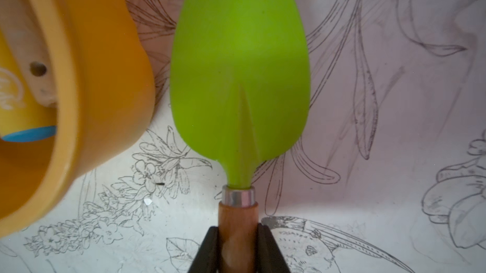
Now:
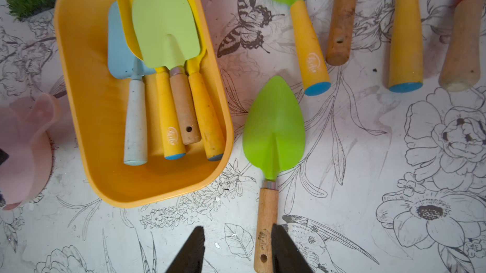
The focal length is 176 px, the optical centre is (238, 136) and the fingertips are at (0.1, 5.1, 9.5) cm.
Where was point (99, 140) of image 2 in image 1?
out of view
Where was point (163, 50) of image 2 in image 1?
out of view
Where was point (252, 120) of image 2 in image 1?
[184, 46]
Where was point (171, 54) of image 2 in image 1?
out of view
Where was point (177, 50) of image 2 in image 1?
out of view
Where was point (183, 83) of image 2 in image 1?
out of view
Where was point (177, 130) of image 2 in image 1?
[15, 73]
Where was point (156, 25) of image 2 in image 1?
out of view
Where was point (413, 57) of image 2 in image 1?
out of view
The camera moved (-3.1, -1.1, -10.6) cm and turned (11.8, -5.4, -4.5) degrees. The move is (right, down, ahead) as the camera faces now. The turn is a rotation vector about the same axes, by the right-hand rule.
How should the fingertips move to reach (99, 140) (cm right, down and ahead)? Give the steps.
In image 1: out of view, so can't triangulate
Estimated depth ≈ 20.1 cm
Right of the camera = (x − centre x) × depth / focal length = (99 − 238) × 20.1 / 176 = -15.9 cm
Down from the camera = (y − centre y) × depth / focal length = (140 − 136) × 20.1 / 176 = 0.5 cm
From the fingertips = (right, down, depth) − fingertips = (-15.9, 0.5, 20.1) − (0.1, 5.1, 9.5) = (-16.0, -4.6, 10.6) cm
Would the fingertips close on that exact spot? no
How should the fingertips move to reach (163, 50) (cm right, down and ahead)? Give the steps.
In image 1: out of view, so can't triangulate
Estimated depth ≈ 21.5 cm
Right of the camera ≈ -9.1 cm
Down from the camera ≈ -9.8 cm
From the fingertips = (right, down, depth) − fingertips = (-9.1, -9.8, 21.5) − (0.1, 5.1, 9.5) = (-9.2, -14.9, 12.0) cm
Would the fingertips close on that exact spot? no
